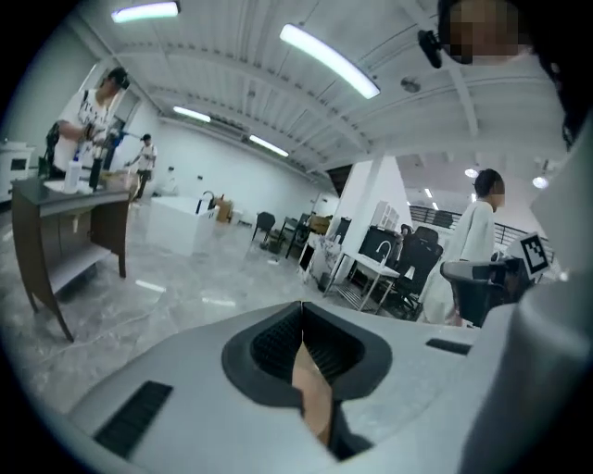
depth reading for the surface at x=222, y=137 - 3.4 meters
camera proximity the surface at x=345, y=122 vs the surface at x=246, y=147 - the surface at x=345, y=122
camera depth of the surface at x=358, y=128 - 2.1 meters
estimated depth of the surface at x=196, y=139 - 3.4 meters
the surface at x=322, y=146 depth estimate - 3.3 meters
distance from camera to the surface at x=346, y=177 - 3.7 meters
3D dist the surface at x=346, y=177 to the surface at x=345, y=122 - 1.8 meters
